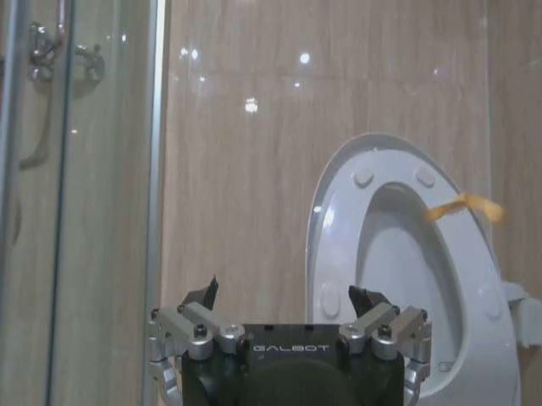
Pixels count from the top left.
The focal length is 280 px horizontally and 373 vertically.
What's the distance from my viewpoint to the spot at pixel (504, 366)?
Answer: 0.451 m
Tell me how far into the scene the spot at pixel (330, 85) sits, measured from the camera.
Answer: 0.895 m
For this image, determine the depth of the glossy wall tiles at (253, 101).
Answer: 0.874 m
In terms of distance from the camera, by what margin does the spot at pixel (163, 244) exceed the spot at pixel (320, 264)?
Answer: 0.294 m
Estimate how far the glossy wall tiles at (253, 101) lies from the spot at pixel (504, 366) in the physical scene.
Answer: 0.757 m
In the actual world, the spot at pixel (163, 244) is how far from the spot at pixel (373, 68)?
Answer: 0.784 m
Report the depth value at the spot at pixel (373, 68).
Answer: 0.906 m
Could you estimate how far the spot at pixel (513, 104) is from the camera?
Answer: 0.825 m
